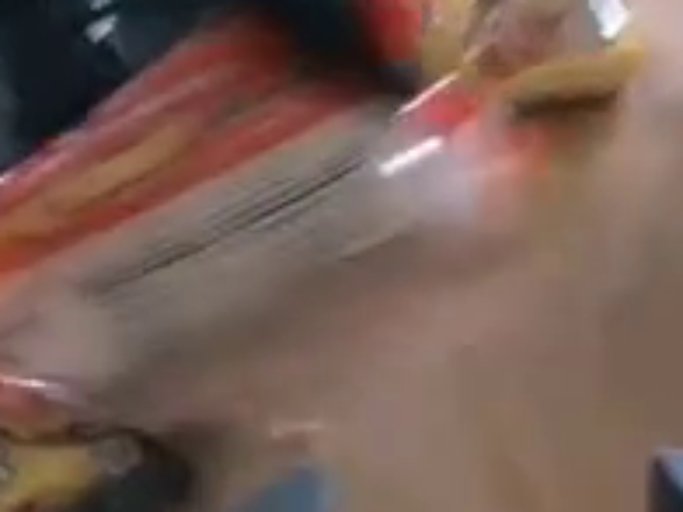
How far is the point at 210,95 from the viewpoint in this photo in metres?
0.24

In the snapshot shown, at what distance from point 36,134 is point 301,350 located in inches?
8.90

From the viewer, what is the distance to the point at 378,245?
368mm

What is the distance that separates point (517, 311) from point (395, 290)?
0.152 feet

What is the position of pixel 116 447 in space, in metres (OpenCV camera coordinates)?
(-0.059, 0.050, 0.298)

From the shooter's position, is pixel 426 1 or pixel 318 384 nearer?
pixel 318 384

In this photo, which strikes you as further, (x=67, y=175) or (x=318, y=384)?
(x=318, y=384)

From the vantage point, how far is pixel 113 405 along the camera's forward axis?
350mm

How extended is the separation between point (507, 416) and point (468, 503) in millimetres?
28

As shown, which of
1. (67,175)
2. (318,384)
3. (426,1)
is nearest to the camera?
(67,175)

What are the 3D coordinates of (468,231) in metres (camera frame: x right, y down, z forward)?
(0.040, -0.007, 0.352)

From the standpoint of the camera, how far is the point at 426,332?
318mm

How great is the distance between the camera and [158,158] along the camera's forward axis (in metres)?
0.24

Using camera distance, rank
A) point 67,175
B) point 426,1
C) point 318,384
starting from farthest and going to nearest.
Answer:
point 426,1 → point 318,384 → point 67,175

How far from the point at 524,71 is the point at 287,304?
11.2 centimetres

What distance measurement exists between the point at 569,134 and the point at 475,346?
0.343ft

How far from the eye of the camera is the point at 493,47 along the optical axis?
385 mm

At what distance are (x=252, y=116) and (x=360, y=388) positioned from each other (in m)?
0.10

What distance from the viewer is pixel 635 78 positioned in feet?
1.28

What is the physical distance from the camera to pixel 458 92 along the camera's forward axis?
0.39 meters

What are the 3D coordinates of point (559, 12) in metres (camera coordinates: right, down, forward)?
(0.074, -0.083, 0.385)

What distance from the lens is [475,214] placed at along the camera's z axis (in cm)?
36.0
